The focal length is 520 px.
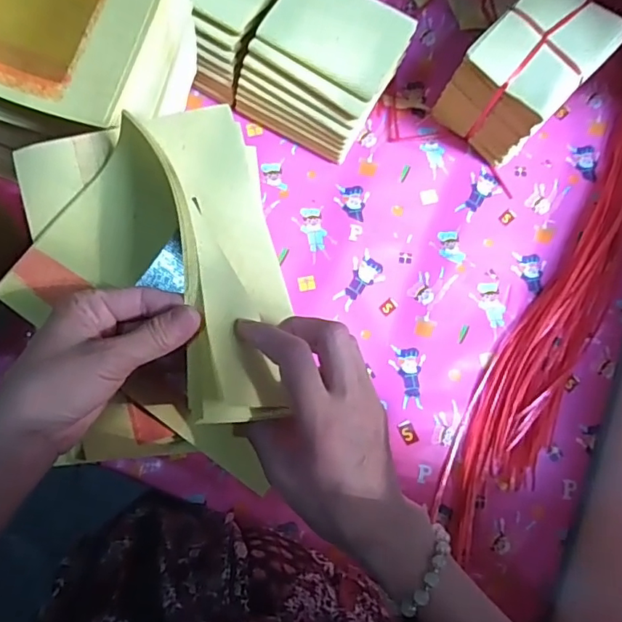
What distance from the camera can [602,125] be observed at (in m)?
0.745

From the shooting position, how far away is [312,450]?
0.283 metres

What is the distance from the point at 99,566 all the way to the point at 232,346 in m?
0.288

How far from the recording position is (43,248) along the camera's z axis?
13.90 inches

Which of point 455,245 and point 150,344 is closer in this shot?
point 150,344

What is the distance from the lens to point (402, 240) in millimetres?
691

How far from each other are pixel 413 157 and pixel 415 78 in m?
0.120

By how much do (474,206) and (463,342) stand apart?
0.185 m

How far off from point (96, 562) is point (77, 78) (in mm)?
429

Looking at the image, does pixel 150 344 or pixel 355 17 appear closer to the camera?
pixel 150 344

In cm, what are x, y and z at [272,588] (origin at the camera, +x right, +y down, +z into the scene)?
(-3.1, 22.3, 41.1)

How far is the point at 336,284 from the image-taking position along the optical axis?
667 mm

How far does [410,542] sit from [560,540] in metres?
0.429

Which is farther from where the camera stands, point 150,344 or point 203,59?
point 203,59

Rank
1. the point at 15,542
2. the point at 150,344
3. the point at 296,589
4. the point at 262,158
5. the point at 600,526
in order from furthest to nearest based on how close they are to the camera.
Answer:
the point at 15,542
the point at 262,158
the point at 600,526
the point at 296,589
the point at 150,344

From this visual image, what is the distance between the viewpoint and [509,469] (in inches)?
24.83

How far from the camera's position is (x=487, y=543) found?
2.034 ft

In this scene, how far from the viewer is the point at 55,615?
416 millimetres

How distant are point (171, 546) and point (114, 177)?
1.020 ft

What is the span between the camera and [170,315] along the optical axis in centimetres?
29.7

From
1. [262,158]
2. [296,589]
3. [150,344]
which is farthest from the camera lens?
[262,158]

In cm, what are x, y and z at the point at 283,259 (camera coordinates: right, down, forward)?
(-3.5, -6.6, 66.4)

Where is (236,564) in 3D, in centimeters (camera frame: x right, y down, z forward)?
(-6.1, 20.8, 41.9)
